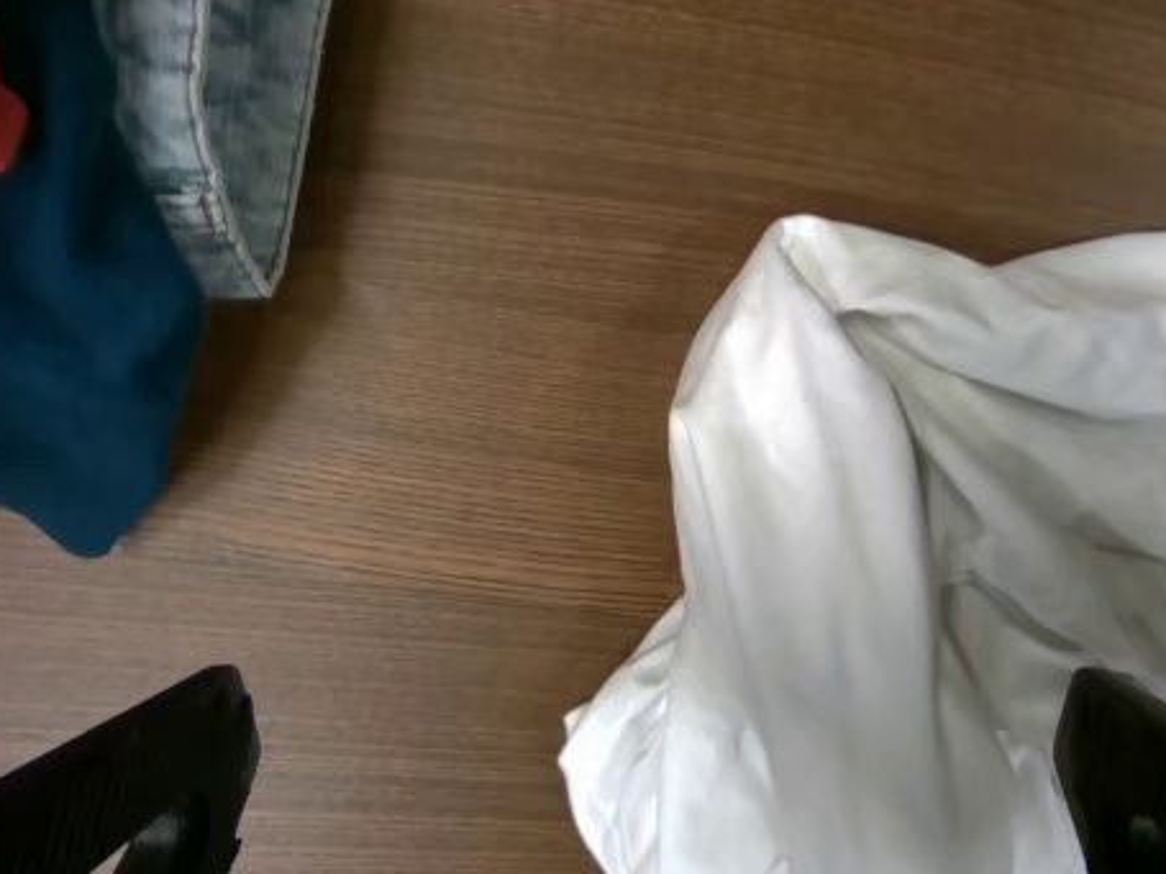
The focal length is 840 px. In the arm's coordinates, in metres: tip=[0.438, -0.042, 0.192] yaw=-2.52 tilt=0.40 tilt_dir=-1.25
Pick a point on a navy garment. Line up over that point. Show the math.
Navy garment: pixel (21, 293)
Spot straight below the gripper: (586, 468)
Error right in the image ≈ -0.138 m
Error up in the image ≈ 0.053 m
Image right, in the arm's axes = (cos(yaw), sin(yaw)) = (cos(-2.52), sin(-2.52)) = (-0.813, -0.582)
Image up, in the arm's axes = (-sin(yaw), cos(yaw)) = (0.582, -0.813)
Move = error right × image right + error up × image up = -0.138 × (-0.813, -0.582) + 0.053 × (0.582, -0.813) = (0.143, 0.037) m
New position = tip + move = (0.438, -0.042) + (0.143, 0.037) = (0.581, -0.005) m
Length of the move = √(0.143² + 0.037²) = 0.148 m
Lined up before moving (within 0.02 m)? 0.148 ≥ 0.02, so no
